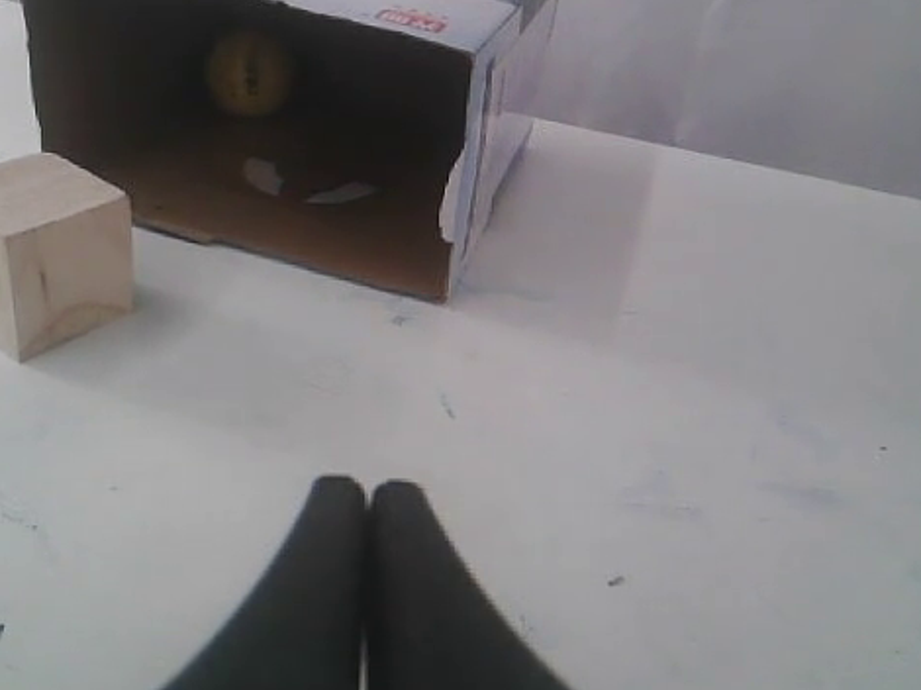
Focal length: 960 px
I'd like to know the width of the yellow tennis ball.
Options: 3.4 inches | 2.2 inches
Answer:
2.2 inches
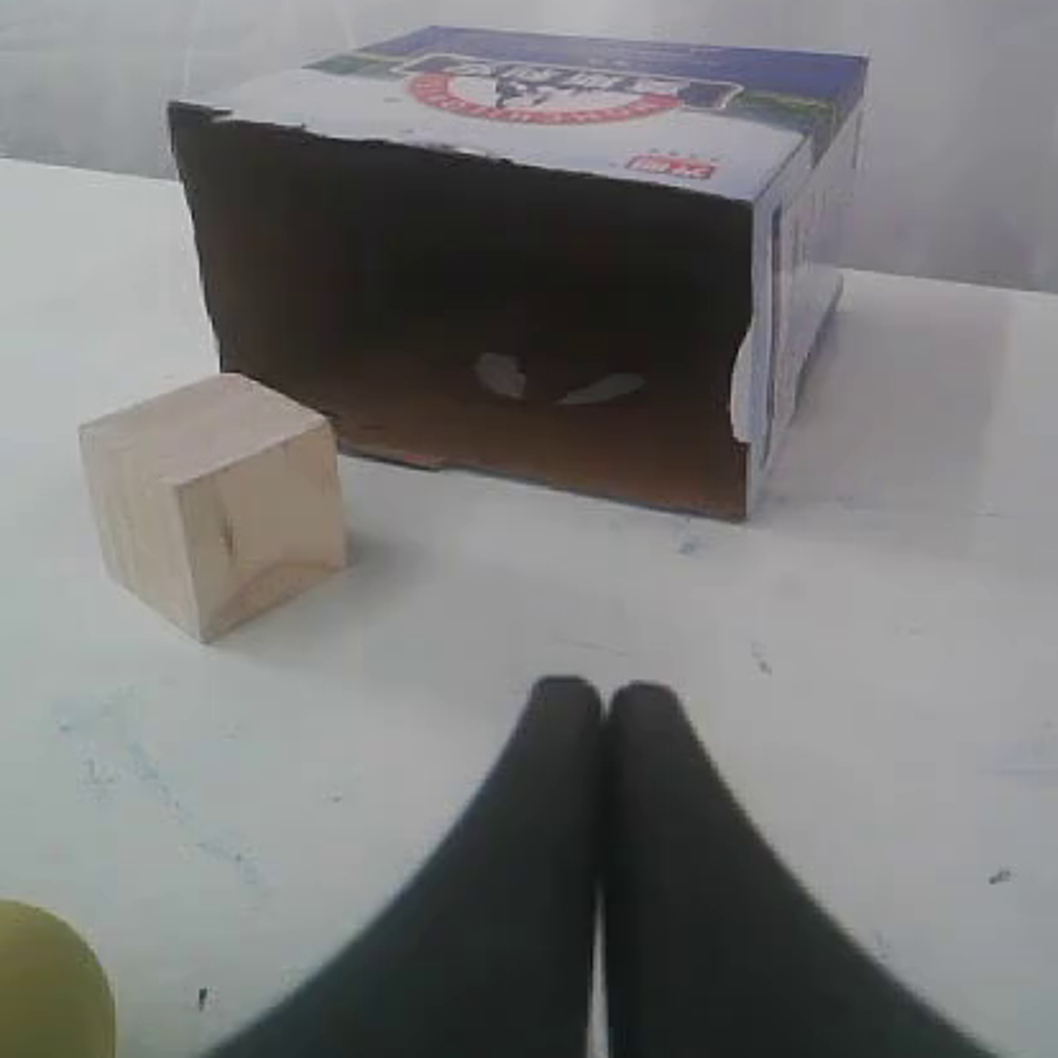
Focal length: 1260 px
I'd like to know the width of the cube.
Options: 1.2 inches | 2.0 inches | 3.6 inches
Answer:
3.6 inches
